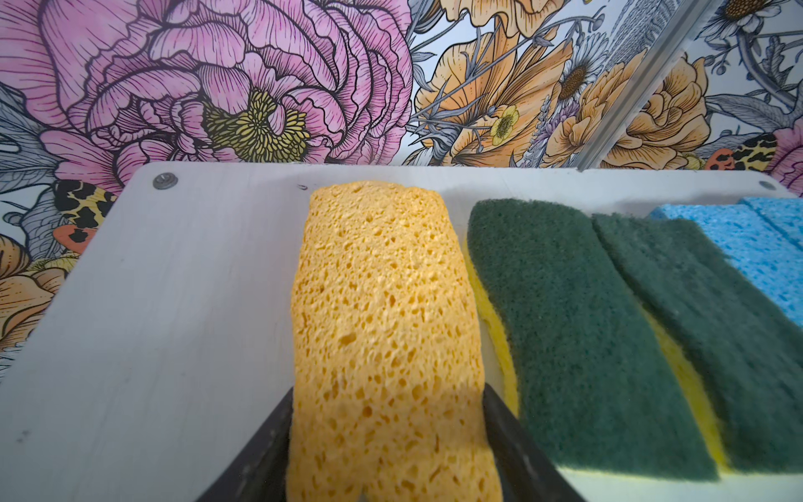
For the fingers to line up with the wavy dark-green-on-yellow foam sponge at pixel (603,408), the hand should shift 7.2 cm to the right.
